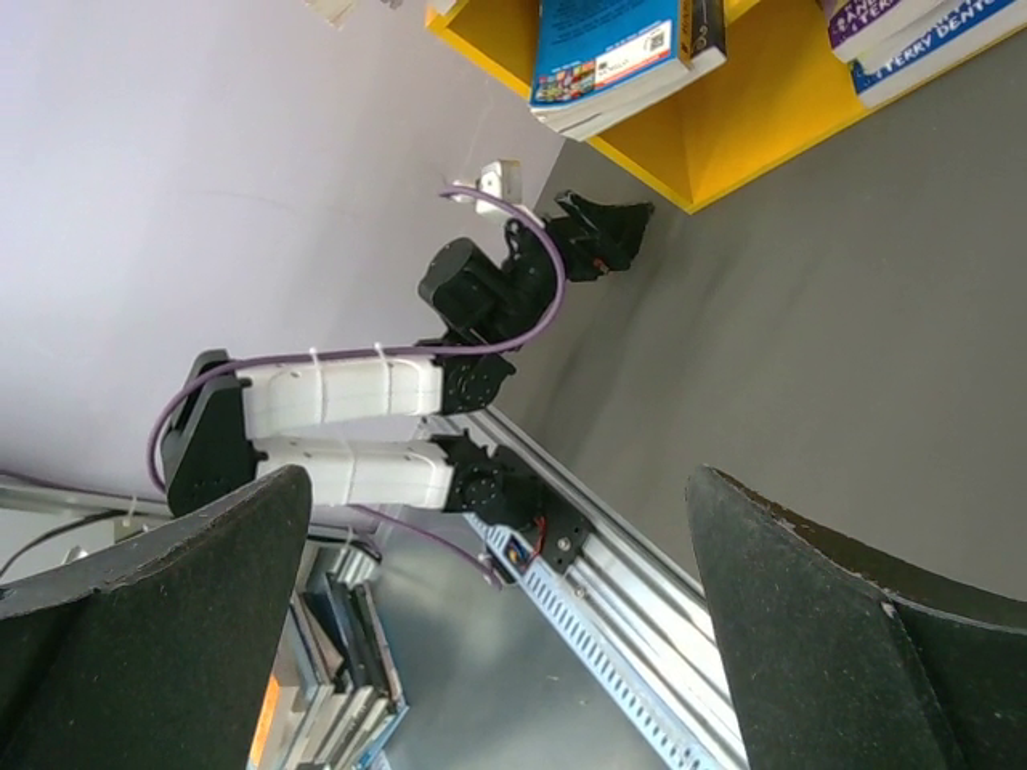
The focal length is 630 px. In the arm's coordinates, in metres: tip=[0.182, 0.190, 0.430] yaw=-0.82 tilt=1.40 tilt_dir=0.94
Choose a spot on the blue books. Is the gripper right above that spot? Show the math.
Blue books: at (618, 55)
Where the gripper would land: (983, 605)
Gap right in the image ≈ -0.074 m
Gap up in the image ≈ 0.388 m
Image right, in the arm's axes = (cos(yaw), sin(yaw)) = (cos(-0.82), sin(-0.82)) = (0.682, -0.731)
Image up, in the arm's axes = (-sin(yaw), cos(yaw)) = (0.731, 0.682)
Move = gap right × image right + gap up × image up = -0.074 × (0.682, -0.731) + 0.388 × (0.731, 0.682) = (0.233, 0.319) m
New position = tip + move = (0.182, 0.190) + (0.233, 0.319) = (0.415, 0.509) m
Distance to move = √(0.233² + 0.319²) = 0.395 m
Lined up (within 0.02 m)? 0.395 ≥ 0.02, so no
